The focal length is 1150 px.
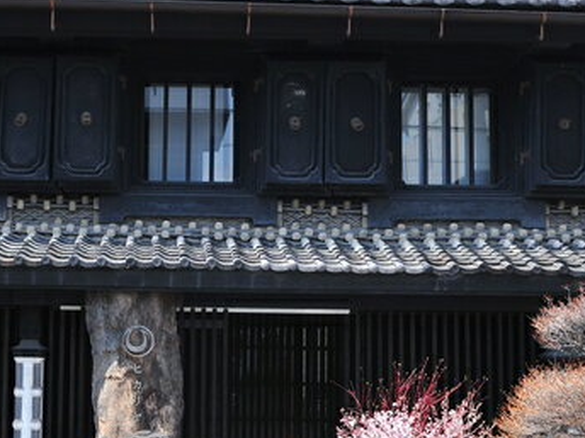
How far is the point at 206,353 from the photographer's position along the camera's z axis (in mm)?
12022

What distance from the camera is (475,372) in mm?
12514

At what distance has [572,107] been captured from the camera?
13.4 m

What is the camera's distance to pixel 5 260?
437 inches

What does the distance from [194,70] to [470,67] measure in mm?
3224

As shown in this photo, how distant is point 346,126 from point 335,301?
7.00 feet

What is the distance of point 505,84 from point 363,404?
4258 millimetres

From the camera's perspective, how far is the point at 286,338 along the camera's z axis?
13594 mm

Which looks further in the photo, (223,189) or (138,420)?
(223,189)

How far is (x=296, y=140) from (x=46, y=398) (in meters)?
4.00

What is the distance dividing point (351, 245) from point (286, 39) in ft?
7.99

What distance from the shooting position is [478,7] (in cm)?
1250

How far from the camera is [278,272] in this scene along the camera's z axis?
11.4 metres

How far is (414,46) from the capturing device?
44.1ft

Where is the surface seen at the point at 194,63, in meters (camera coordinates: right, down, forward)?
(-1.13, -1.80, 13.25)

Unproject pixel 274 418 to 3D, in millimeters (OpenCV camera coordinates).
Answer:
(-215, 2364, 13554)

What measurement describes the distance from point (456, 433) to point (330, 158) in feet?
11.7

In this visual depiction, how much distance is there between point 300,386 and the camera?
44.3 ft

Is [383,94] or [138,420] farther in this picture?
[383,94]

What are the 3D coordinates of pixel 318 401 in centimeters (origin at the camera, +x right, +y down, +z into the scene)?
(30, 214, 1344)

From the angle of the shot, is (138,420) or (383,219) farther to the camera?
(383,219)
